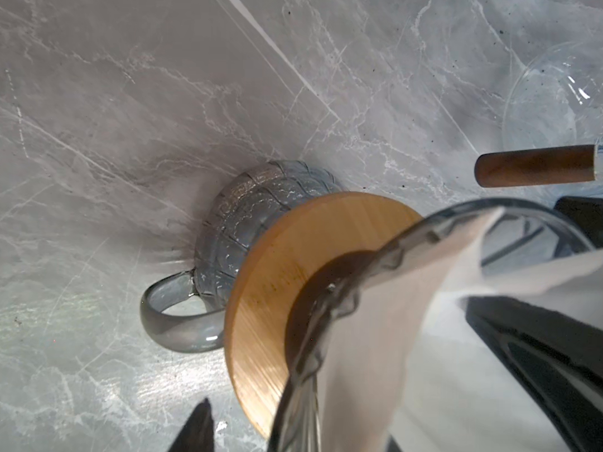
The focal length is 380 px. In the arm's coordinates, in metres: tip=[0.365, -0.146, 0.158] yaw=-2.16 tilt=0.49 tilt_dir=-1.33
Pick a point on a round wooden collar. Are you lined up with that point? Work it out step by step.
Round wooden collar: pixel (272, 286)
Going straight down, the gripper lands at: (242, 353)
Offset right in the image ≈ 0.011 m
Offset up in the image ≈ 0.022 m
Image right, in the arm's axes = (cos(yaw), sin(yaw)) = (cos(-2.16), sin(-2.16)) = (-0.556, -0.831)
Image up, in the arm's axes = (-sin(yaw), cos(yaw)) = (0.831, -0.556)
Move = offset right × image right + offset up × image up = 0.011 × (-0.556, -0.831) + 0.022 × (0.831, -0.556) = (0.012, -0.021) m
New position = tip + move = (0.365, -0.146) + (0.012, -0.021) = (0.377, -0.167) m
Length of the move = √(0.012² + (-0.021)²) = 0.024 m
Lined up (within 0.02 m)? 0.024 ≥ 0.02, so no
